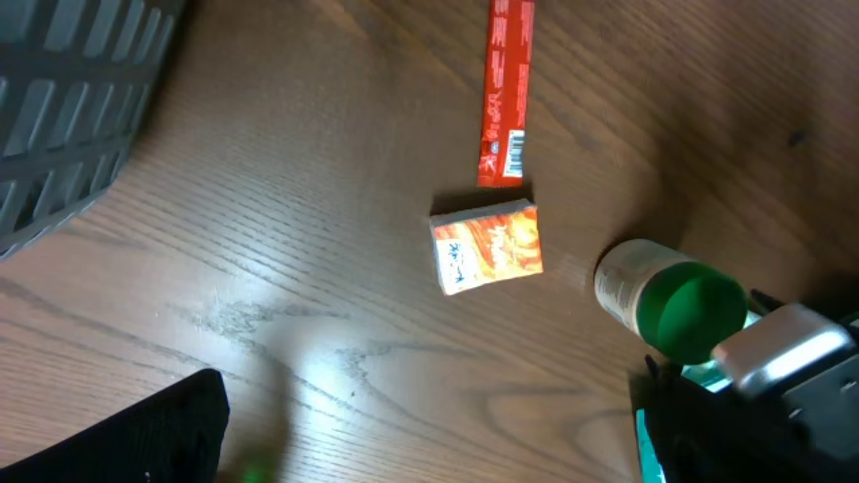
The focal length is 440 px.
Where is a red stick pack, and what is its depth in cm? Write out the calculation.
Pixel: (505, 24)
Endpoints: (485, 91), (526, 94)
Apparent span = √((526 − 485)² + (94 − 91)²) = 41 px
Real span ≈ 2.8 cm
Distance from the camera = focal length × real span ÷ apparent span = 440 × 2.8 ÷ 41 = 30.0 cm
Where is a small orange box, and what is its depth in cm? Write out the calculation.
Pixel: (485, 236)
Endpoints: (436, 257), (539, 237)
Apparent span = √((539 − 436)² + (257 − 237)²) = 105 px
Real span ≈ 7.3 cm
Distance from the camera = focal length × real span ÷ apparent span = 440 × 7.3 ÷ 105 = 30.6 cm
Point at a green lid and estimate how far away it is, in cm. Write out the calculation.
Pixel: (693, 306)
Endpoints: (654, 345), (724, 275)
Apparent span = √((724 − 654)² + (345 − 275)²) = 99 px
Real span ≈ 6.2 cm
Distance from the camera = focal length × real span ÷ apparent span = 440 × 6.2 ÷ 99 = 27.6 cm
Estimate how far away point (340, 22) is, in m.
0.272
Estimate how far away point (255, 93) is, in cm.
27.4
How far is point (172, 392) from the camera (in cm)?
8.2
